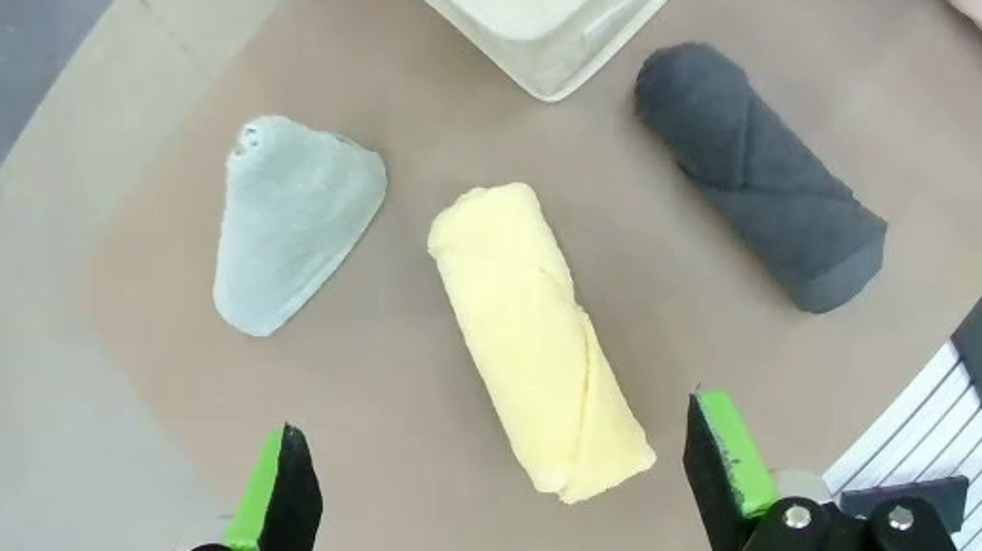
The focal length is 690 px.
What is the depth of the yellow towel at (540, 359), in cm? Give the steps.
True size ≈ 22.2 cm
Edges: (465, 194), (601, 491)
Apparent size = √((601 − 465)² + (491 − 194)²) = 327 px
Distance from the camera = focal length × true size / apparent size = 690 × 22.2 / 327 = 46.8 cm
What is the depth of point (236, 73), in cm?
59.3
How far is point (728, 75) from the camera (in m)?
0.412
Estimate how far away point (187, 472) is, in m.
1.593
